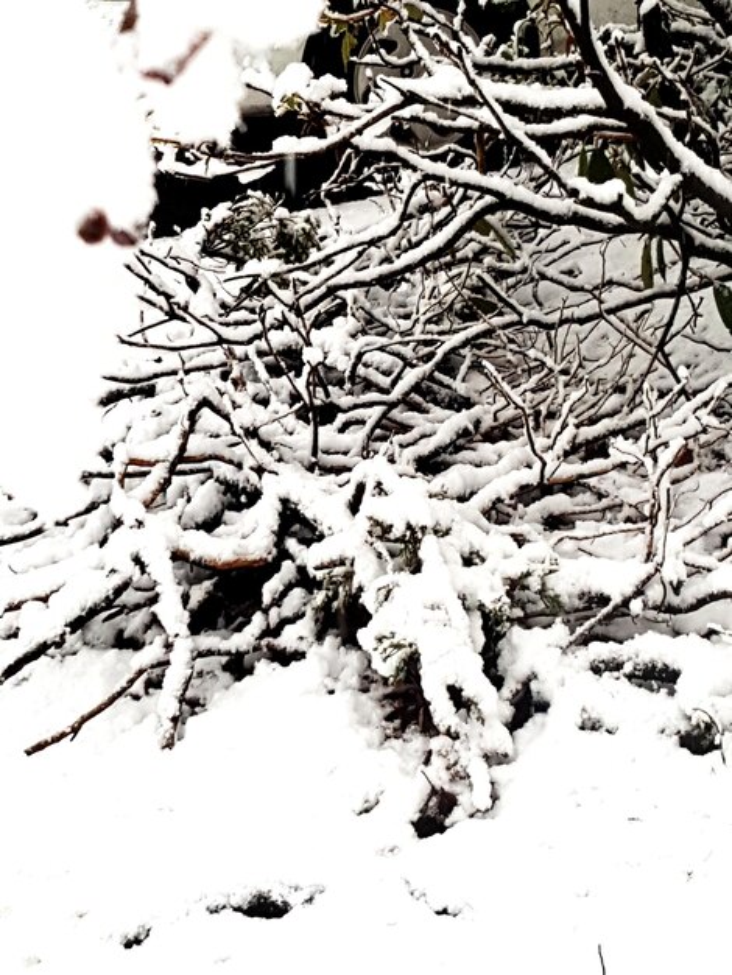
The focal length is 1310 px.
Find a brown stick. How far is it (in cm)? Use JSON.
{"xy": [92, 712], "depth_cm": 294.9}
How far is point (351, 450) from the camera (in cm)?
359.7
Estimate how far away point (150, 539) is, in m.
3.220
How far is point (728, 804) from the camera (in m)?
2.462
